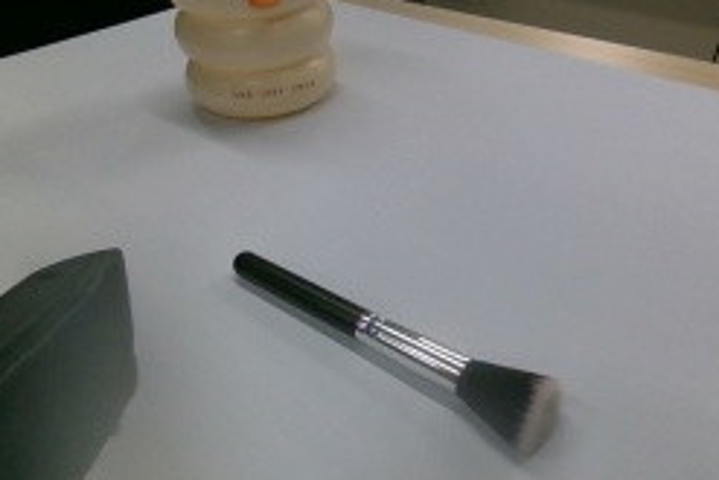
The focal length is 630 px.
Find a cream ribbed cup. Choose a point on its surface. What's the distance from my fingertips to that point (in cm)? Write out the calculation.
Where the fingertips would meet: at (427, 276), depth ≈ 11.2 cm
Cream ribbed cup: at (251, 24), depth ≈ 37.0 cm
Ahead = object depth - fingertip depth = 37.0 - 11.2 = 25.8 cm
Right of the fingertips ≈ -8.2 cm
Down from the fingertips ≈ -12.9 cm
Straight-line distance = √(ahead² + right² + down²) = √(25.8² + (-8.2)² + (-12.9)²) = 30.0 cm
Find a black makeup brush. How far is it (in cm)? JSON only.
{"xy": [403, 350], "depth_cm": 22.4}
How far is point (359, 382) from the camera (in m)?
0.225
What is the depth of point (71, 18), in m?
0.900
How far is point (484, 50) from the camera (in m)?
0.486
